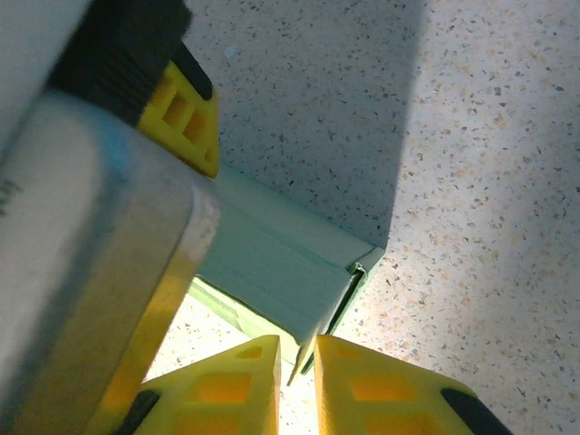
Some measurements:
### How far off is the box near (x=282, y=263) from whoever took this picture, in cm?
12.2

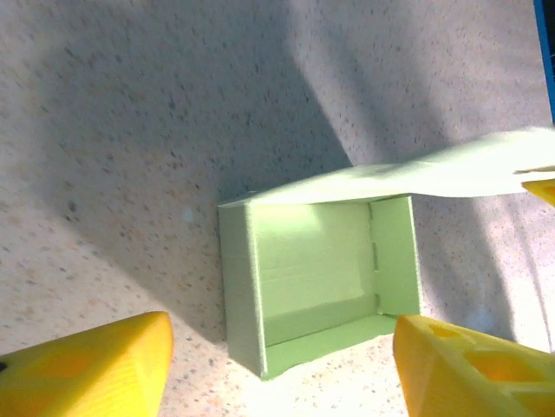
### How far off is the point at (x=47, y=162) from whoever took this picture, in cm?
17.7

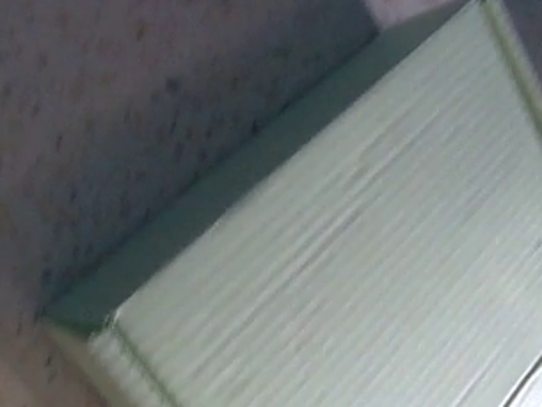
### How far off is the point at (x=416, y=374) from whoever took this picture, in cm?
18.5

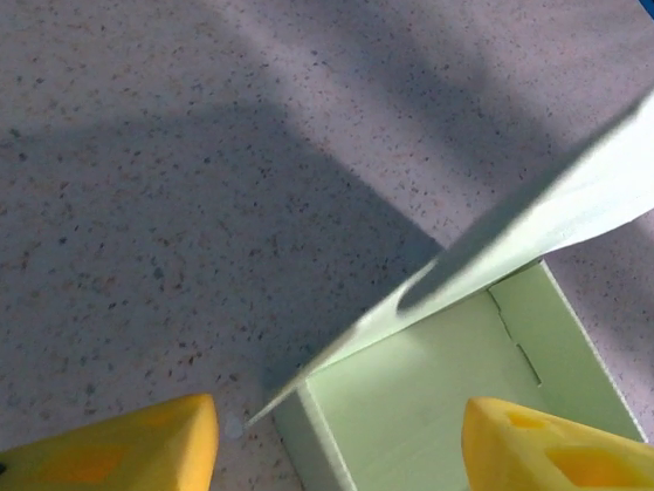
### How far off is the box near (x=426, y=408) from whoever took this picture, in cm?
21.9

